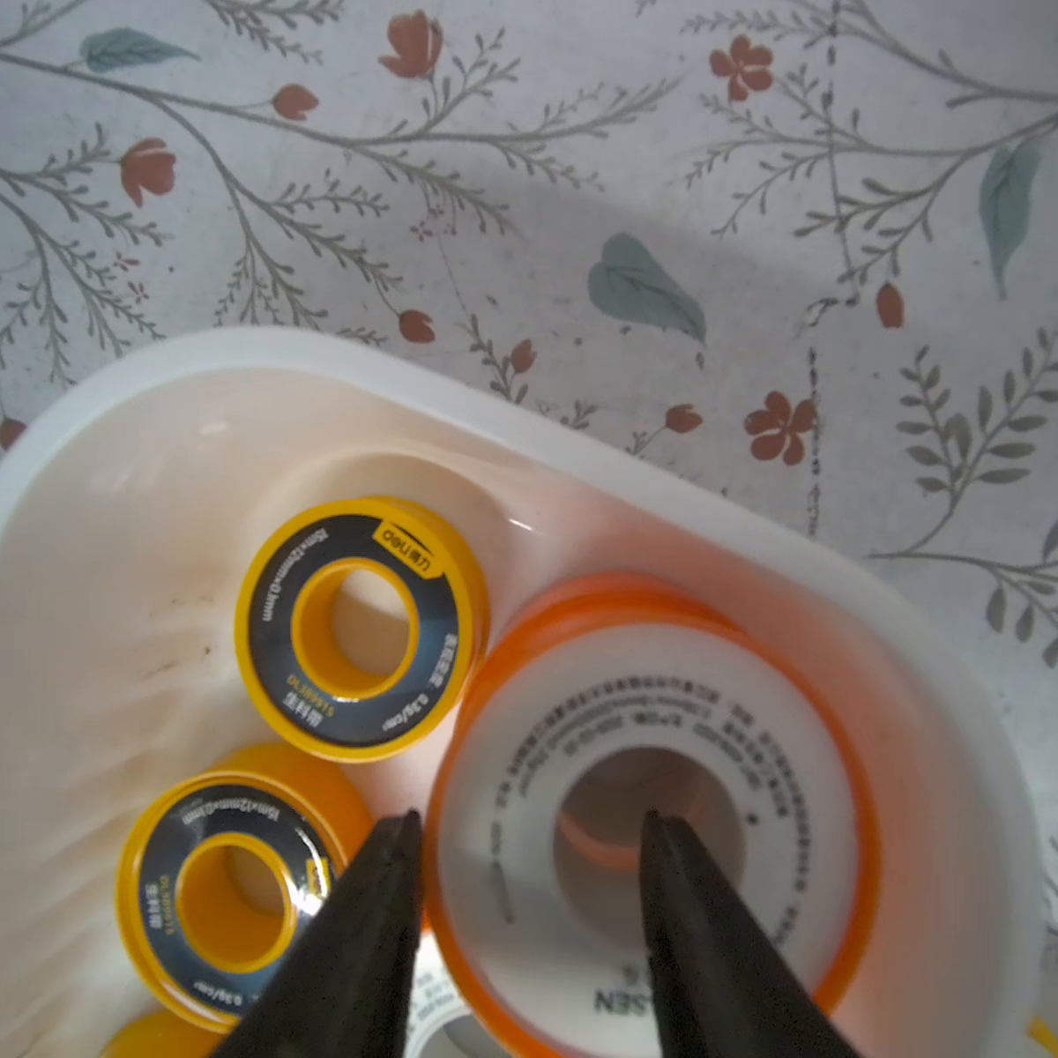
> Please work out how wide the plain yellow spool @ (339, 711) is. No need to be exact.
6cm.
